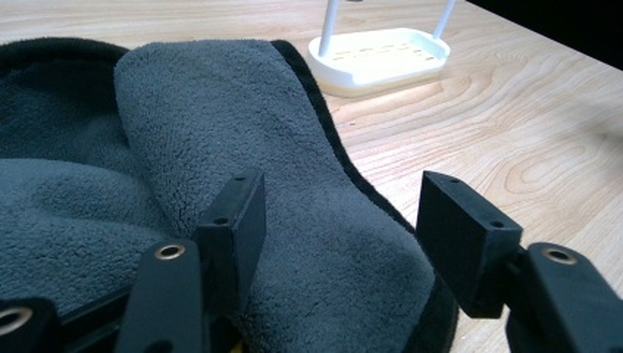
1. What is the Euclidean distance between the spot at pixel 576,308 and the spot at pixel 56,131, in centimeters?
Just about 20.5 centimeters.
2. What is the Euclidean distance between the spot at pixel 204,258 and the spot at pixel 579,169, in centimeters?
Just about 31.3 centimeters.
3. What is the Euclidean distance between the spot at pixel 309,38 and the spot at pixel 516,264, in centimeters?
Just about 33.7 centimeters.
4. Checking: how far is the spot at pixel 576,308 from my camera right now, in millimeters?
50 millimeters from the camera.
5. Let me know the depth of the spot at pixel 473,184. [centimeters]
Roughly 22.5 centimeters.
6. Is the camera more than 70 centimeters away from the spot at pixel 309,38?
no
